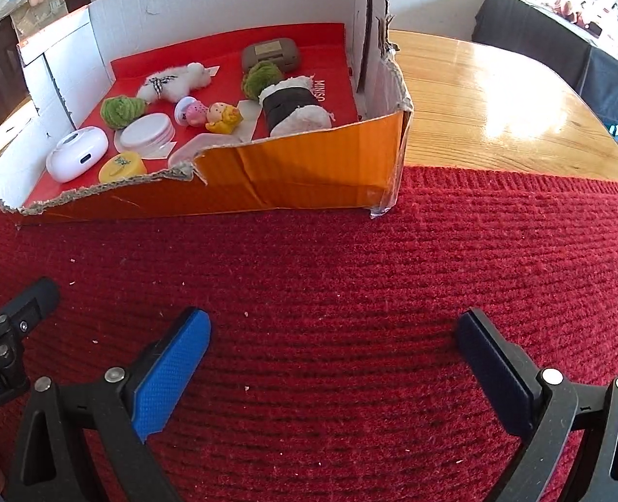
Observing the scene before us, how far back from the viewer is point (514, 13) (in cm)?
57.7

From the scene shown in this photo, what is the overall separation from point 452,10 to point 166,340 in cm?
137.1

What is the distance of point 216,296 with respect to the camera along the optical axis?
0.120 m

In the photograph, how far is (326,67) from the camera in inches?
8.45

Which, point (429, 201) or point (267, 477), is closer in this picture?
point (267, 477)

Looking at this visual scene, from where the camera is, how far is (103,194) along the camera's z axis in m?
0.092

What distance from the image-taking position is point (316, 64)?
0.219m

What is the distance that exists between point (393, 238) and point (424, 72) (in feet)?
0.654

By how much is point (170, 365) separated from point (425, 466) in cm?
9.2

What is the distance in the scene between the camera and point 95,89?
0.223 m

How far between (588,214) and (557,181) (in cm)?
3.2

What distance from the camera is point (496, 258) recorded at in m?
0.121

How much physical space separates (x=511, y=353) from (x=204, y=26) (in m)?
0.325

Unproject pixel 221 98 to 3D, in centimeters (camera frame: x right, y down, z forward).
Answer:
(-6.9, -11.5, 20.2)

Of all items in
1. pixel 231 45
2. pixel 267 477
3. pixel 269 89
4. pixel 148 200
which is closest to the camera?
pixel 267 477

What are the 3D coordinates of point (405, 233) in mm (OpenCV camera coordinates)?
(43, -7, 130)

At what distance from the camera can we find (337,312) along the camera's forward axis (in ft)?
0.373

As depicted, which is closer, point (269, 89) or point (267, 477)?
point (267, 477)

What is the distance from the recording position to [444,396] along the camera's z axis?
0.093 m

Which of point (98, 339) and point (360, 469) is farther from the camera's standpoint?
point (98, 339)

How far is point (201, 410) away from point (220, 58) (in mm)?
287

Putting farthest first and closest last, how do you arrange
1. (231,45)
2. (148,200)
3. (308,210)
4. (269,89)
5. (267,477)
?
1. (231,45)
2. (269,89)
3. (308,210)
4. (148,200)
5. (267,477)

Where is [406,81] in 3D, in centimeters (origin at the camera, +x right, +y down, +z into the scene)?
(8.2, -14.4, 21.7)
